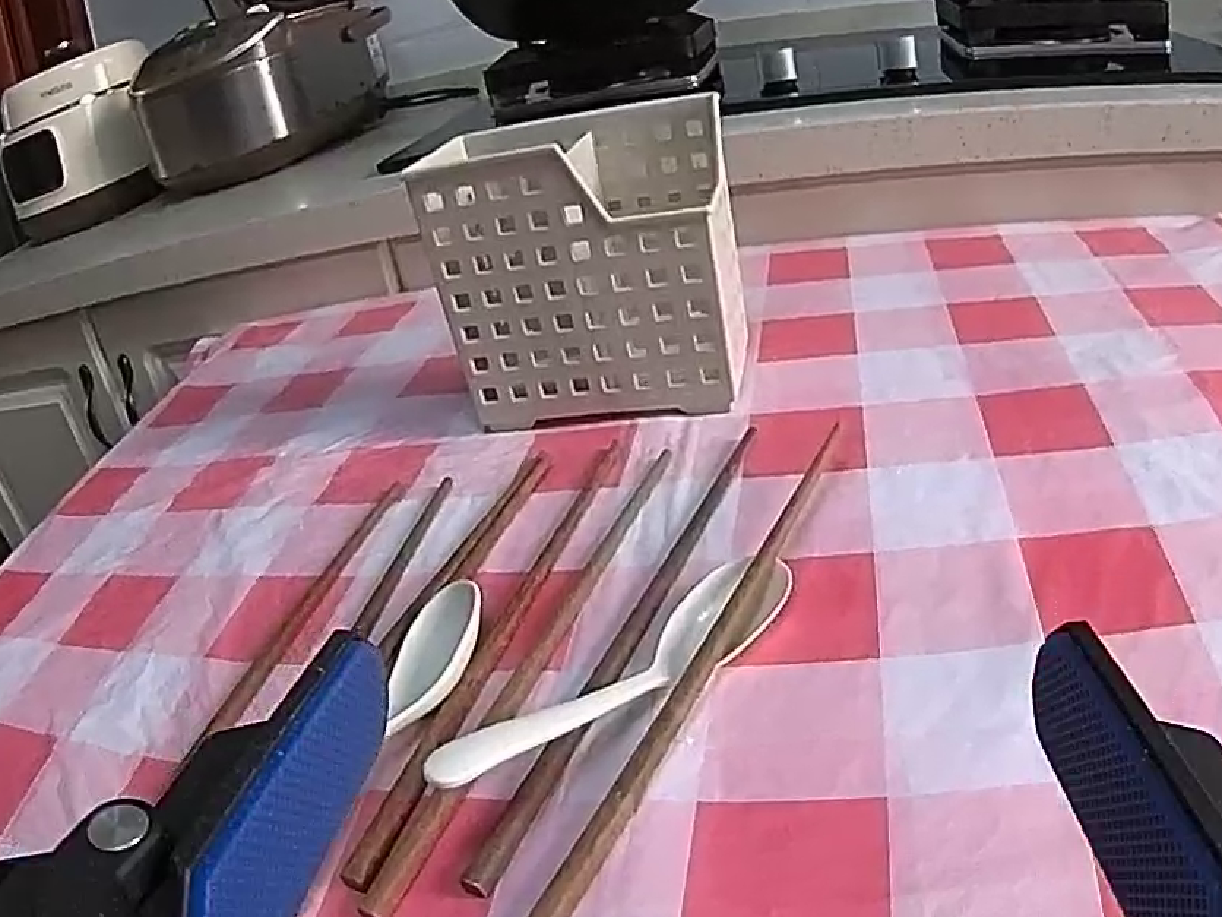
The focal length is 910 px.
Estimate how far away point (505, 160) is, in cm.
39.5
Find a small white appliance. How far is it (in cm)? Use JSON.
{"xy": [76, 161], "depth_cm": 90.0}
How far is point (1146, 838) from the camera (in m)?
0.077
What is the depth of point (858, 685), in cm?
28.3
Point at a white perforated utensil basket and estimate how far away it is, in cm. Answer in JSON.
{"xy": [579, 246], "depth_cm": 42.0}
